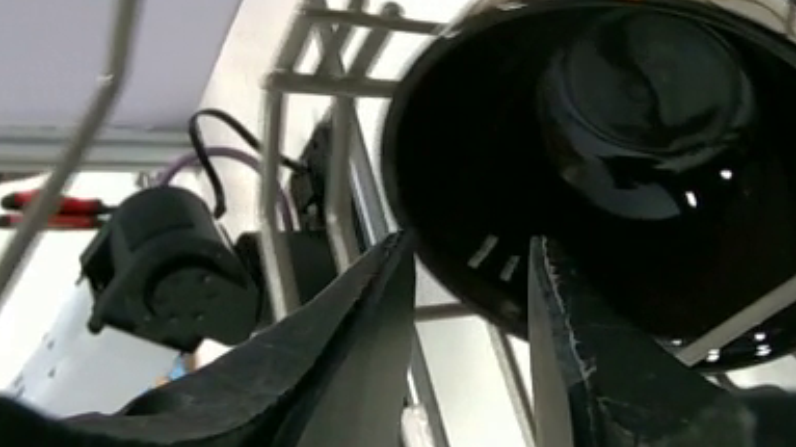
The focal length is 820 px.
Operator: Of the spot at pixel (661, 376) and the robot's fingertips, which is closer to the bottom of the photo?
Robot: the spot at pixel (661, 376)
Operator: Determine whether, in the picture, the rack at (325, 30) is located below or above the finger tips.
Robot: above
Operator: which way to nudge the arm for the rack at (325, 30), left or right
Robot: left
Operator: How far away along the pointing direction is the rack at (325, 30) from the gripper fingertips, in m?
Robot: around 0.071 m
